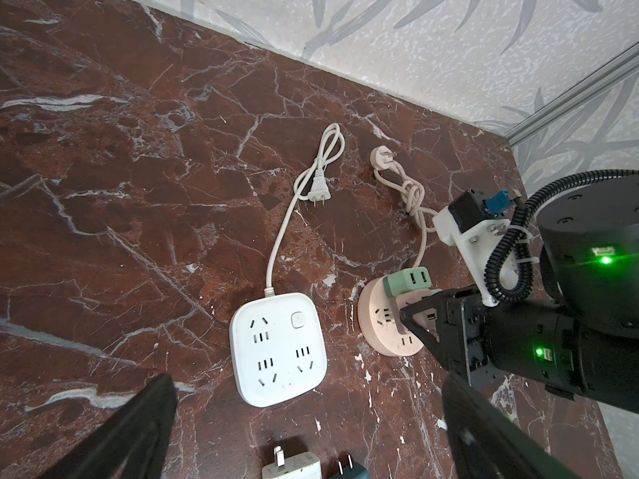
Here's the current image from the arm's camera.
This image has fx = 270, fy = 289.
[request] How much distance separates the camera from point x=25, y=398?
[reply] 8.5 in
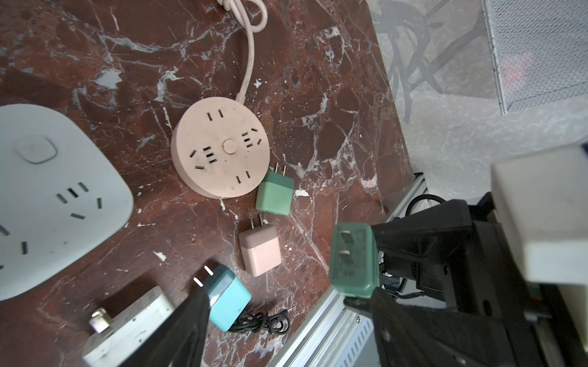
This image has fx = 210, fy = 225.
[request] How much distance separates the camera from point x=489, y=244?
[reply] 4.6 in
